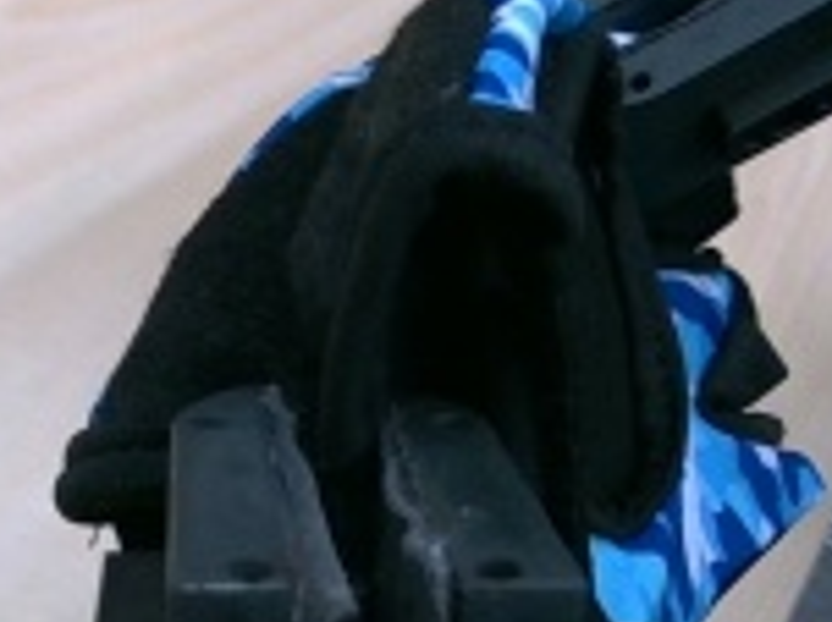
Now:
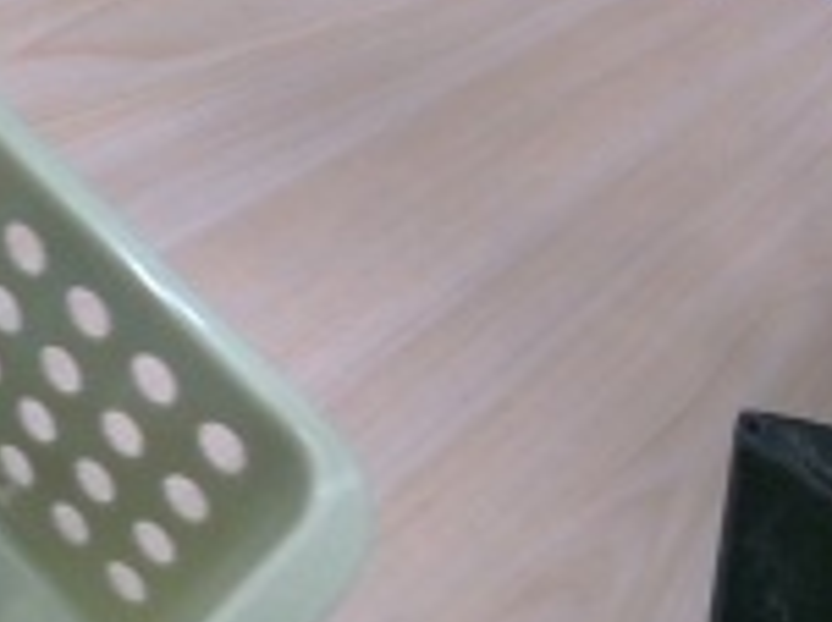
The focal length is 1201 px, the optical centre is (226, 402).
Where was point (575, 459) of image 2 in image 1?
hidden
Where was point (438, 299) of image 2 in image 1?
hidden
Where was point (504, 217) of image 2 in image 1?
hidden
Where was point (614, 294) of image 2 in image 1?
hidden
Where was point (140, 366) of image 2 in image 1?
out of view
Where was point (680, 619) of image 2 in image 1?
out of view
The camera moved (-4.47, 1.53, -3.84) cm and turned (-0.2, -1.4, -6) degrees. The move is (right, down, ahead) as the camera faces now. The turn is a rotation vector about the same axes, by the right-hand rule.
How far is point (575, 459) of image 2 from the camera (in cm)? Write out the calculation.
In image 1: hidden, so can't triangulate
Depth by eye ≈ 30.8 cm
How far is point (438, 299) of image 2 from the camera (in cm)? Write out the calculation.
In image 1: hidden, so can't triangulate
Depth by eye ≈ 32.2 cm
